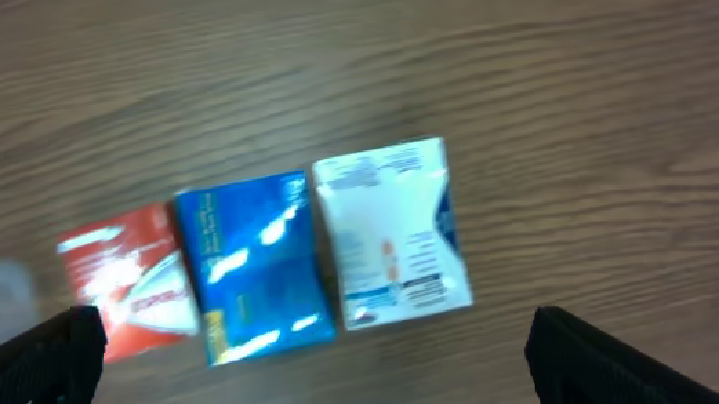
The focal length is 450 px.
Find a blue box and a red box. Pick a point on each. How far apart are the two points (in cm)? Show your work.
Blue box: at (247, 225), depth ≈ 28.5 cm
Red box: at (117, 253), depth ≈ 28.4 cm
Difference in the image plane ≈ 8.5 cm
Depth difference = 28.5 - 28.4 = 0.1 cm
Distance = √(difference in the image plane² + depth difference²) = √(8.5² + 0.1²) = 8.5 cm
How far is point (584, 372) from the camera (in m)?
0.075
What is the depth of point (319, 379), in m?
0.313
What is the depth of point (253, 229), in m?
0.285
